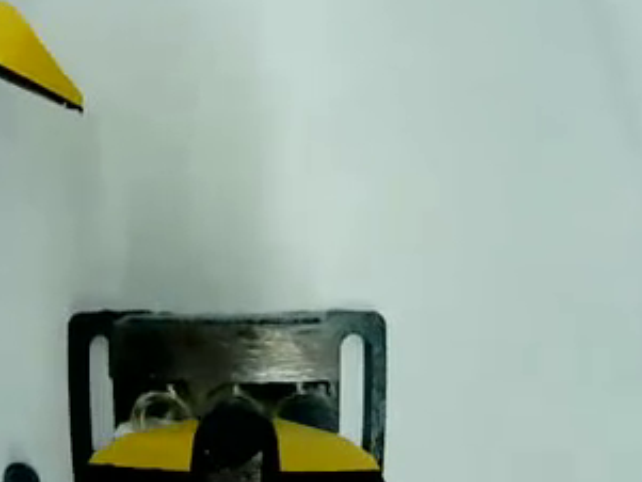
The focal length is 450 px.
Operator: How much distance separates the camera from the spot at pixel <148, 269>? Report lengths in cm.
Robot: 19 cm
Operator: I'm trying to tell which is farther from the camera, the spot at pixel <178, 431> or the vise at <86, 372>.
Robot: The vise at <86, 372>
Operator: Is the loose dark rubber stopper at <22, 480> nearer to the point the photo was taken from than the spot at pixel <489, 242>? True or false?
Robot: True
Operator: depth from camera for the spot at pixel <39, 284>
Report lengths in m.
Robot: 0.17 m
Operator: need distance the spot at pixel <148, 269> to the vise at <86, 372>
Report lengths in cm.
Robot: 5 cm
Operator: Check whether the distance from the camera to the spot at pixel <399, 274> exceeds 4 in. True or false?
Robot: True
